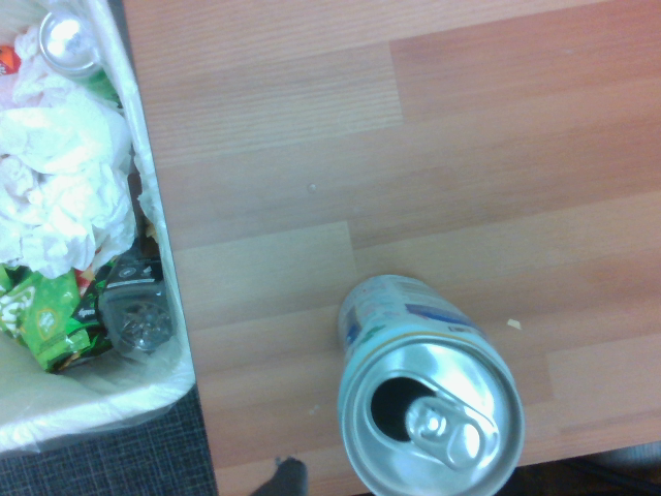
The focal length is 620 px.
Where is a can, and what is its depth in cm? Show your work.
Location: (430, 408)
Opposite edges: (341, 385), (514, 385)
Size in pixels = 514 - 341 = 173 px
Physical size ≈ 5.3 cm
Depth = focal length · physical size / size in pixels = 620 · 5.3 / 173 = 19.0 cm
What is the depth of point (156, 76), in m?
0.33
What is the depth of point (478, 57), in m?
0.33
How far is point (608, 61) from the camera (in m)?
0.33
